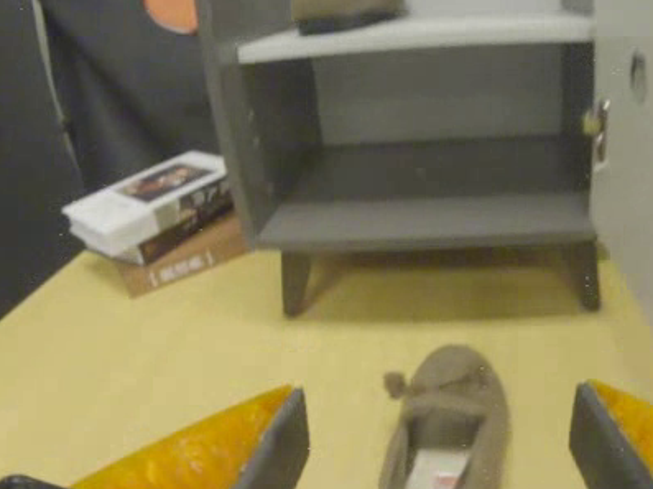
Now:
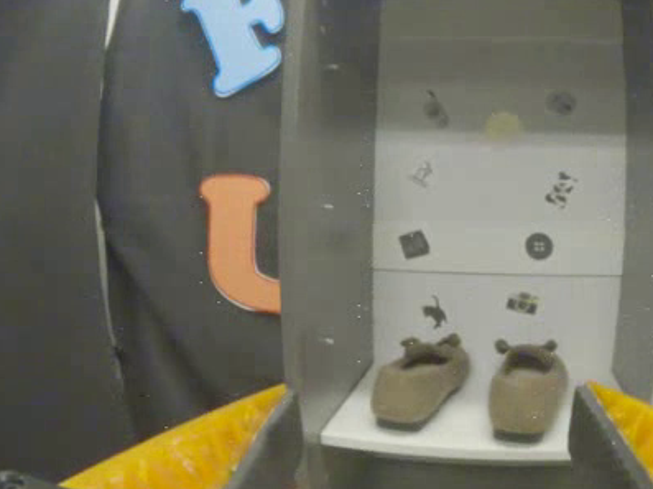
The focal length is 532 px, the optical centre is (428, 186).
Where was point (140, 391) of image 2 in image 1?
[88, 148]
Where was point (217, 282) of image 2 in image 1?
[154, 14]
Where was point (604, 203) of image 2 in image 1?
out of view
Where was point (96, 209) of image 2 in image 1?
out of view
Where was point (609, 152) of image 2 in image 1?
out of view
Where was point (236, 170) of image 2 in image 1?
out of view
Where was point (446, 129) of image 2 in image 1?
out of view
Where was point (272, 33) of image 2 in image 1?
out of view
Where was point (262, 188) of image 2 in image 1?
out of view
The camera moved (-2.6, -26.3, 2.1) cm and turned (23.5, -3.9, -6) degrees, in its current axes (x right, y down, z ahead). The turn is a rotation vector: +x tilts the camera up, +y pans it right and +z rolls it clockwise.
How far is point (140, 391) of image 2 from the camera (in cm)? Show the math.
In image 1: (88, 148)
Lens distortion: too large to triangulate
Depth by eye ≈ 100.3 cm
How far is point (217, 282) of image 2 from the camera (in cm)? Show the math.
In image 1: (154, 14)
Lens distortion: too large to triangulate
Depth by eye ≈ 97.9 cm
